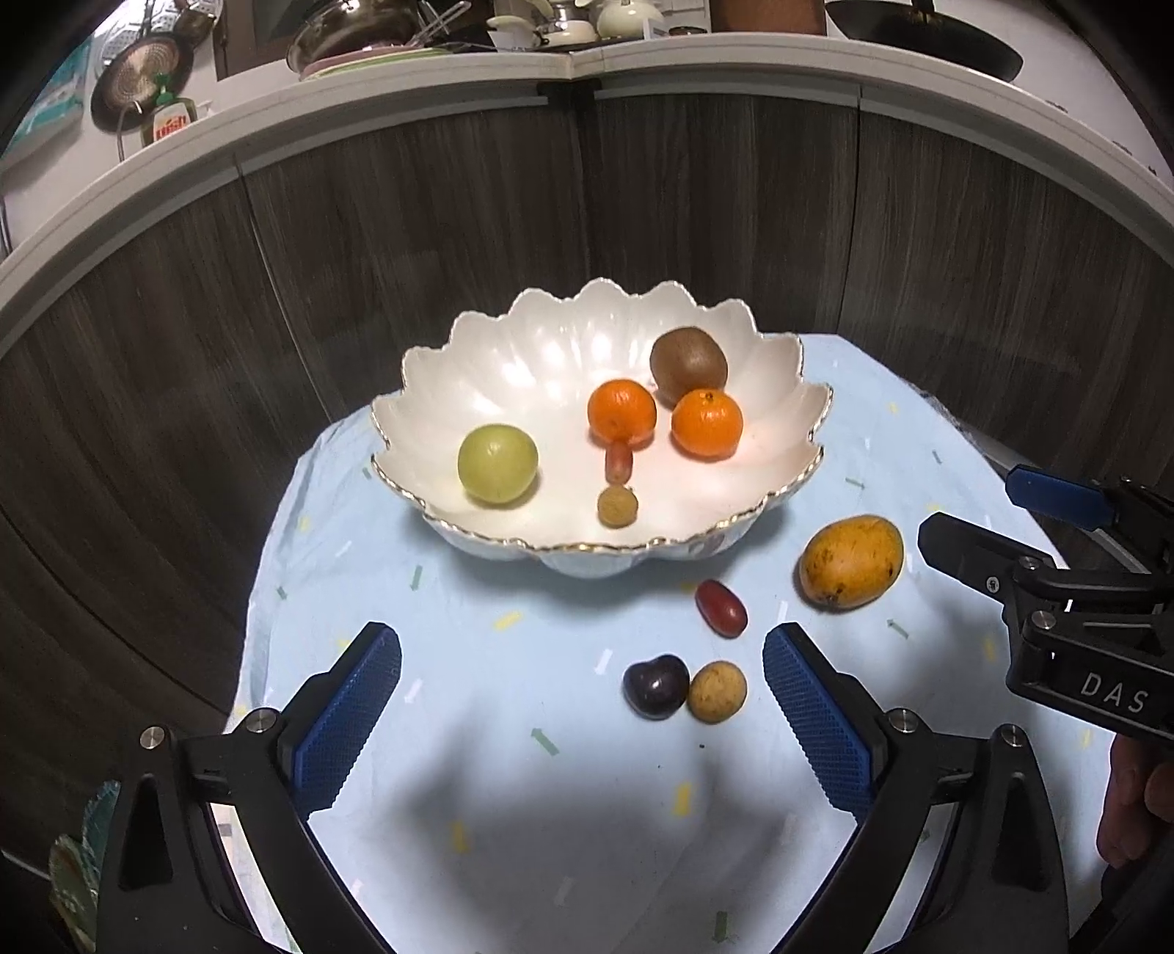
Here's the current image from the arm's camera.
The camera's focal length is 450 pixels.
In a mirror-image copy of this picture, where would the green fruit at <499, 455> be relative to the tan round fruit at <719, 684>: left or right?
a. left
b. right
b
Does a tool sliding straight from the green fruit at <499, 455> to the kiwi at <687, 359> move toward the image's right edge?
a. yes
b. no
a
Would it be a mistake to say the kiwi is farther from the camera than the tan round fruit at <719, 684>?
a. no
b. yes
a
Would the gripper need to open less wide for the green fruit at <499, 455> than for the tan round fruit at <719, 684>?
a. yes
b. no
b
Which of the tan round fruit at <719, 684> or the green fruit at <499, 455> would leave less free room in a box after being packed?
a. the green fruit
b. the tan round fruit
a
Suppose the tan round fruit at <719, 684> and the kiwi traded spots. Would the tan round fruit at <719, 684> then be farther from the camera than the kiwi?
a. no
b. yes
b
